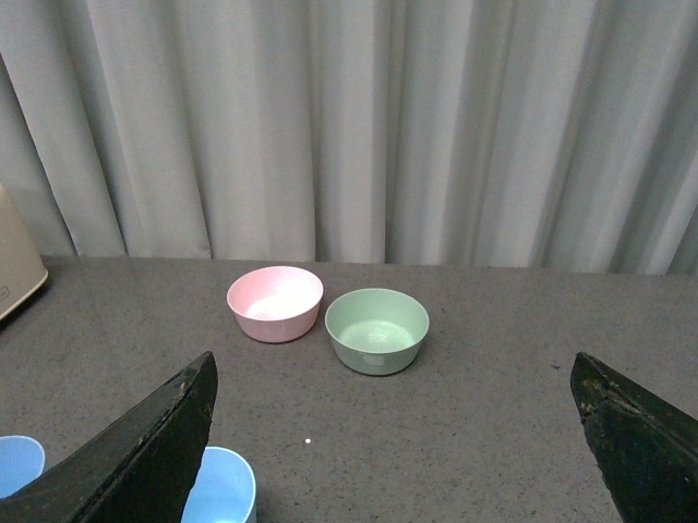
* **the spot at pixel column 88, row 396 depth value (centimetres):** 46
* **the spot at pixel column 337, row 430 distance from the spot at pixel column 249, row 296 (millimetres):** 236
